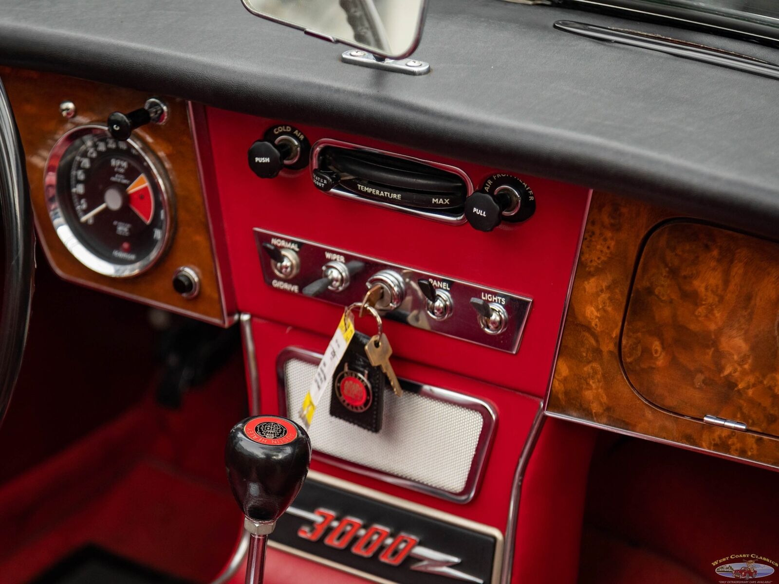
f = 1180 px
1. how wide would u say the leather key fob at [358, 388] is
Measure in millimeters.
Something like 39 mm.
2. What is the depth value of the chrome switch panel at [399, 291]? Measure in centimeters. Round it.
Looks like 82 cm.
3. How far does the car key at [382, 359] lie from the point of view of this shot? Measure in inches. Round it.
The depth is 33 in.
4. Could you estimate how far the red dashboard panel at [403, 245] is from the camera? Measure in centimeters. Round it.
It's 81 cm away.
